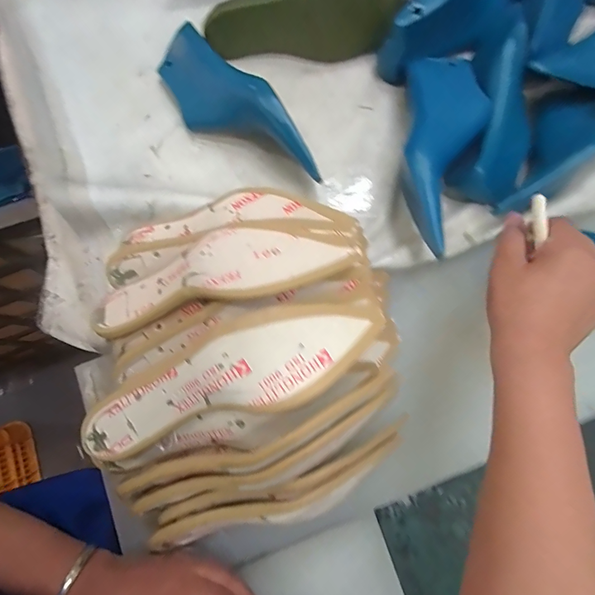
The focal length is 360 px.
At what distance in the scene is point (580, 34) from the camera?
438mm

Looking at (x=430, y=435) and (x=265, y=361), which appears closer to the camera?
(x=265, y=361)

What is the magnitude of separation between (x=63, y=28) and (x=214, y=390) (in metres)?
0.493

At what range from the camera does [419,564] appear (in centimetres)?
39.8

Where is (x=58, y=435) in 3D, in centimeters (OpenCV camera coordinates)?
(-80.4, 46.4, 121.3)

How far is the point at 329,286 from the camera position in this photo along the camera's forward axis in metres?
0.311

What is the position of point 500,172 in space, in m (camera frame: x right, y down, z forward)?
(0.233, -0.143, 0.413)

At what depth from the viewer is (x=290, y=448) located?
1.001 ft

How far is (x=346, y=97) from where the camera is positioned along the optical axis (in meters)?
0.462

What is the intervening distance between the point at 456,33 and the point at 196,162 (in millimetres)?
377

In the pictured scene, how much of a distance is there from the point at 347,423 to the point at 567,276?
20.4cm

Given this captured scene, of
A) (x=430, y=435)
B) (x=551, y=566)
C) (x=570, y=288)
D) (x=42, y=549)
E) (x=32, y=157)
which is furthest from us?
(x=32, y=157)

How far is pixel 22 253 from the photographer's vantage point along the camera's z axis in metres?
0.517

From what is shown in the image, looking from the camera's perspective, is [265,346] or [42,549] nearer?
[265,346]

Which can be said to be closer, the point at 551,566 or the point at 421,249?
the point at 551,566

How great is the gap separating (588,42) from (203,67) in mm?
458

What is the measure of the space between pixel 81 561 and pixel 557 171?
0.591 m

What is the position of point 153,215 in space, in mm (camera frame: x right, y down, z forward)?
(-158, -90, 395)

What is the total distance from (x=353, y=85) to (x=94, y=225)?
36.3 cm

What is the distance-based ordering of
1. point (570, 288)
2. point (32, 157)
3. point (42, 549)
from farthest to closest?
point (32, 157) > point (42, 549) > point (570, 288)

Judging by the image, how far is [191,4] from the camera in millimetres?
484

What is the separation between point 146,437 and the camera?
0.930 ft

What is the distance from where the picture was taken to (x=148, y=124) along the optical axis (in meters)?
0.445
